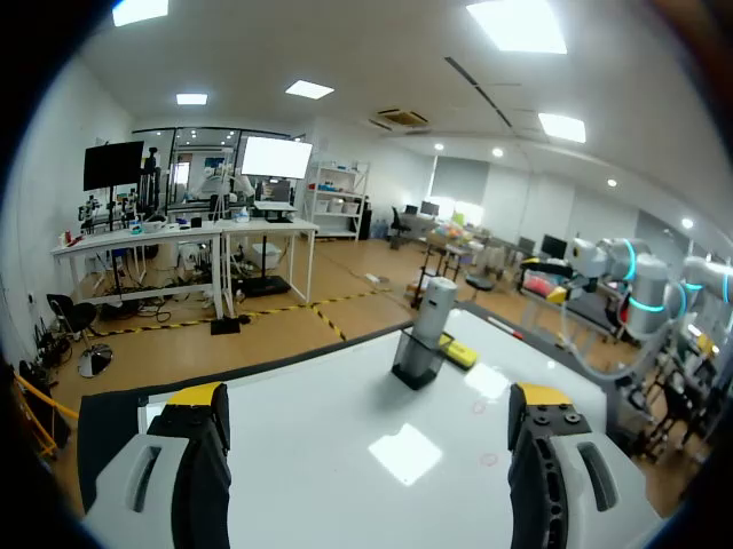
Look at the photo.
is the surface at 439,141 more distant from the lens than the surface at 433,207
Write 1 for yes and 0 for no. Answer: 0
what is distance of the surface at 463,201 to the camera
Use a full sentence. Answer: The distance from the camera to the surface at 463,201 comes out to 4.83 m.
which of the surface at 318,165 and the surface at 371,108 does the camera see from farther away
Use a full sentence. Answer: In this photo, of the surface at 318,165 and the surface at 371,108, the more distant one is the surface at 318,165.
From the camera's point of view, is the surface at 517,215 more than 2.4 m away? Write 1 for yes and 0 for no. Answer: 1
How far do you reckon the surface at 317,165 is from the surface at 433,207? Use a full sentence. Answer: The surface at 317,165 and the surface at 433,207 sit about 2.77 m from each other.
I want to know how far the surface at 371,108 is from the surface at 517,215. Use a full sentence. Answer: The surface at 371,108 and the surface at 517,215 sit about 3.32 m from each other.
